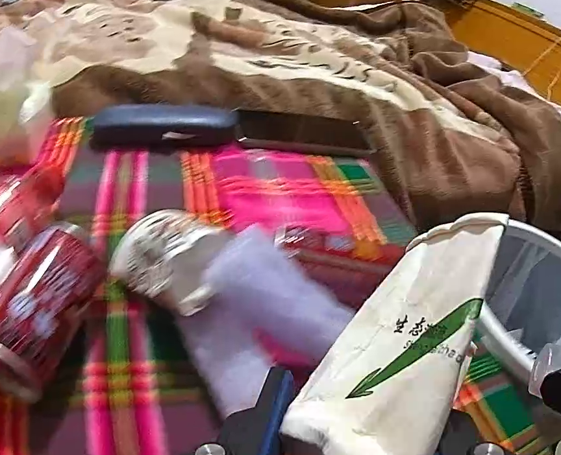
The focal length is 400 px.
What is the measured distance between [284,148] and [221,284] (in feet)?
0.879

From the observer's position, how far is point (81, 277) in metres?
0.197

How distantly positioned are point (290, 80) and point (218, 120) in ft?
1.148

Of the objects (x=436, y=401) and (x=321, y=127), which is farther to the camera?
(x=321, y=127)

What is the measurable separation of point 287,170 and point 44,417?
30.1 centimetres

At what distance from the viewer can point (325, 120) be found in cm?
47.8

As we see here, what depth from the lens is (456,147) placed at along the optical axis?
753mm

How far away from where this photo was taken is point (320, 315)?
7.68 inches

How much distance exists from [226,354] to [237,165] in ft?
0.745

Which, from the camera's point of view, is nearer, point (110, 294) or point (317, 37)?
point (110, 294)

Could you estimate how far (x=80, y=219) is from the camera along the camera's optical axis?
0.286 metres

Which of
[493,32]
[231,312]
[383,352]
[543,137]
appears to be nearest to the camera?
[383,352]

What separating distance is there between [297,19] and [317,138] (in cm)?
117.0

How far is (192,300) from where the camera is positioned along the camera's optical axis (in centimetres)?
19.3

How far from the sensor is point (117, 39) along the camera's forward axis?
0.825 metres

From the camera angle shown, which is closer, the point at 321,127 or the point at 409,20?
the point at 321,127

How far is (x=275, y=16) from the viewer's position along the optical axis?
4.422ft

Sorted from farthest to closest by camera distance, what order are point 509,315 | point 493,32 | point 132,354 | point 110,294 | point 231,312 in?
point 493,32 > point 509,315 > point 110,294 > point 132,354 > point 231,312

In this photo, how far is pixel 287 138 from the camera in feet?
1.407

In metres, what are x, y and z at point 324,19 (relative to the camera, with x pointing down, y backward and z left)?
(-0.843, -1.446, -0.143)

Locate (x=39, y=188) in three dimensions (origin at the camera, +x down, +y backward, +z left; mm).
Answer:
(-33, -250, 175)

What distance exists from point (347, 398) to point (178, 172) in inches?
11.78

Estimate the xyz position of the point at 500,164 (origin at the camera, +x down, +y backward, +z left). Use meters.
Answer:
(-0.149, -0.770, -0.471)
